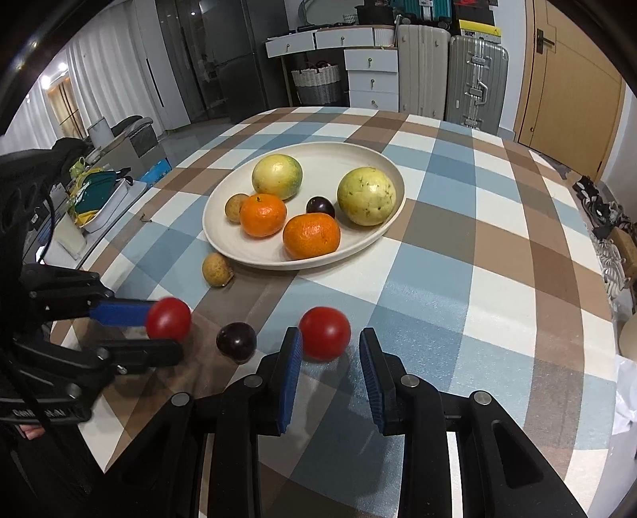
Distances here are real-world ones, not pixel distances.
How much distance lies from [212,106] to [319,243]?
11.025 feet

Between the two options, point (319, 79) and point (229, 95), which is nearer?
point (319, 79)

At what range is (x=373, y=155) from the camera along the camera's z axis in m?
0.247

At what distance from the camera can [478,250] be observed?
0.188 metres

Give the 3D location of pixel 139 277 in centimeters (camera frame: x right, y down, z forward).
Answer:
(-20.9, 0.2, 20.9)

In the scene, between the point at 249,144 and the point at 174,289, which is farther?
the point at 249,144

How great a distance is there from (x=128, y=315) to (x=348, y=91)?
1968 millimetres

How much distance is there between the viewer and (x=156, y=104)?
7.765ft

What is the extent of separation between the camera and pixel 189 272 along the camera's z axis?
0.204 meters

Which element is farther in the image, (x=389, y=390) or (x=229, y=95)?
(x=229, y=95)

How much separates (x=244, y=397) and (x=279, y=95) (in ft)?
8.483

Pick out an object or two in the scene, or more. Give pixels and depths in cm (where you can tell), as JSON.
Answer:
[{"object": "dark plum", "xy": [236, 342], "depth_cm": 13.8}, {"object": "cluttered side shelf", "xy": [100, 195]}]

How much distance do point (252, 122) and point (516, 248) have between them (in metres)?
0.564

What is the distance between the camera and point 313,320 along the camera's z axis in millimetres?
133

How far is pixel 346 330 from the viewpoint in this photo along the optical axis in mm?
137

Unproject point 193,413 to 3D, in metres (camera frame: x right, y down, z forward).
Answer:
(-0.044, 0.044, 0.061)

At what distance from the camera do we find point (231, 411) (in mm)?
62

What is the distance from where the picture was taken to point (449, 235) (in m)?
0.201
